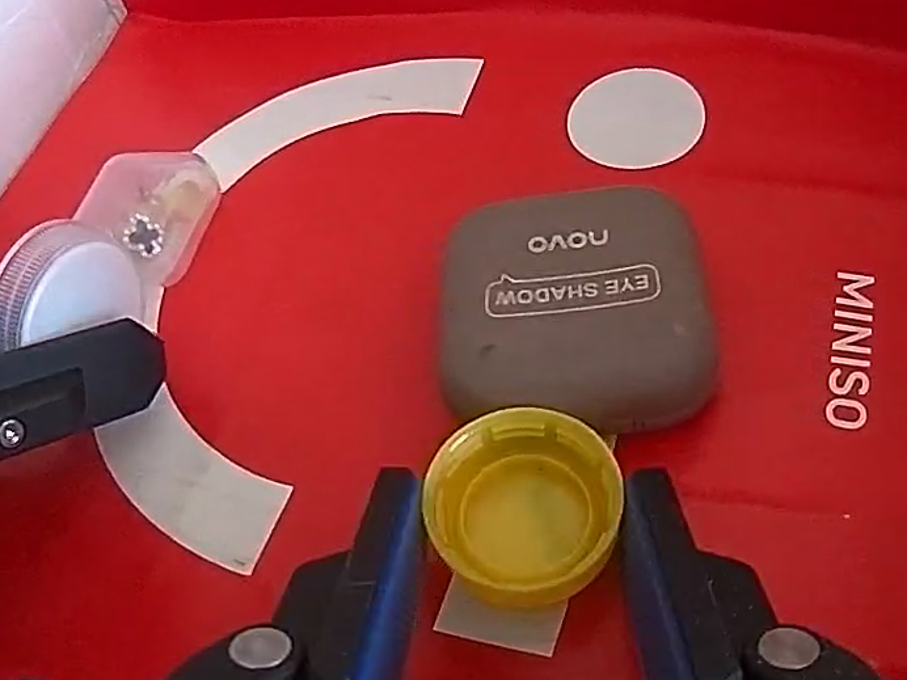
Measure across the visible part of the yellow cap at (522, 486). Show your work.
Physical span ≈ 3.1 cm
Endpoints: (522, 408), (522, 608)
Apparent span = 608 - 408 = 200 px
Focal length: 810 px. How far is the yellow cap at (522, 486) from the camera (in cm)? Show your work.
Depth = focal length * physical span / apparent span = 810 * 3.1 / 200 = 12.6 cm
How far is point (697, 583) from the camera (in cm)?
8.6
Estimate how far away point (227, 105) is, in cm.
21.1
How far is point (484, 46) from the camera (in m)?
0.206
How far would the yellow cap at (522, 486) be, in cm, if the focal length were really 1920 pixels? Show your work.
Depth = focal length * physical span / apparent span = 1920 * 3.1 / 200 = 29.8 cm
